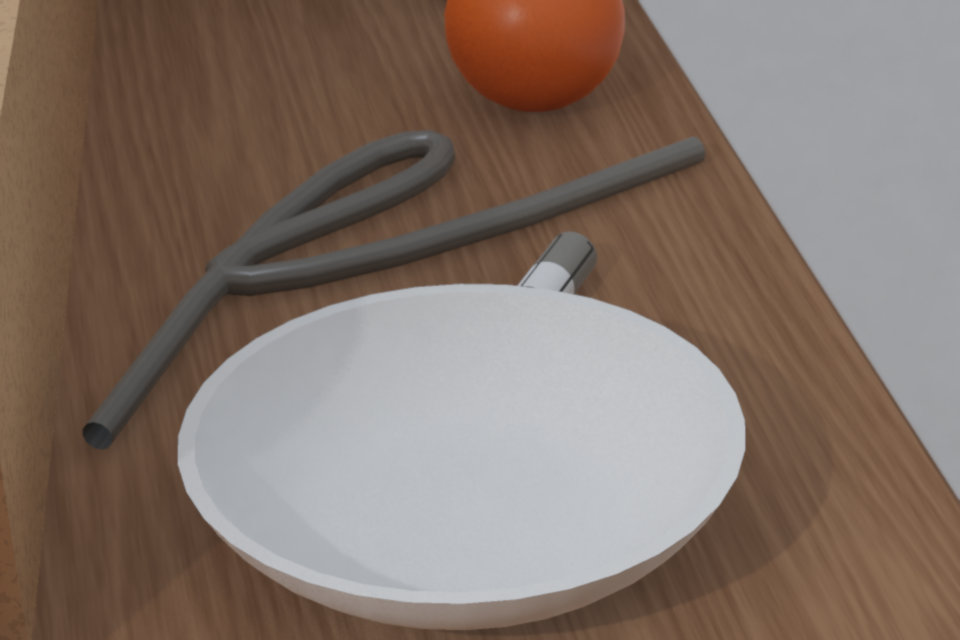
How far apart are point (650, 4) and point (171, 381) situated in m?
1.877

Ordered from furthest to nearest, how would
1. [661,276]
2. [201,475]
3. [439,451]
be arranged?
[661,276]
[439,451]
[201,475]

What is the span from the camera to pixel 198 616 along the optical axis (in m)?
0.442

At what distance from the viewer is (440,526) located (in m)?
0.456

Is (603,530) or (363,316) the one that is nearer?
(603,530)

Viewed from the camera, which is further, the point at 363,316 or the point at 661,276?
the point at 661,276

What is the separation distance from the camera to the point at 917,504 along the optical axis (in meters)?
0.465

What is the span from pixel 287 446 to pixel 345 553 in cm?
3.0

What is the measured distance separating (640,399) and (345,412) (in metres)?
0.056

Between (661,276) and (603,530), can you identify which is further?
(661,276)

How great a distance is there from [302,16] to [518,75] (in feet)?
0.309

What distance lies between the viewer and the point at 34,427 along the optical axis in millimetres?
463

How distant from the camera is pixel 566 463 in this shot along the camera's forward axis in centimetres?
47.2

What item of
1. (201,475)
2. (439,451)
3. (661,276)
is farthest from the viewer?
(661,276)

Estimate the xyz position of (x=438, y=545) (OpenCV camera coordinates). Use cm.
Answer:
(-0.7, 4.0, 45.1)

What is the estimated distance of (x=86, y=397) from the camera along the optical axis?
50.3 centimetres

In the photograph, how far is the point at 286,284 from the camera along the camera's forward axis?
533 millimetres

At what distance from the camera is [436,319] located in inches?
19.27

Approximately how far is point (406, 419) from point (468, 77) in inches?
5.32

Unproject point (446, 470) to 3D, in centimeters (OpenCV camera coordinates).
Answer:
(-0.6, 2.8, 47.1)

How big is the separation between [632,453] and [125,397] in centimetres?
10.1

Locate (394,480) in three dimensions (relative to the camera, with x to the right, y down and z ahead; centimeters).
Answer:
(-1.6, 3.0, 46.9)

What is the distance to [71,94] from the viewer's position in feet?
1.896
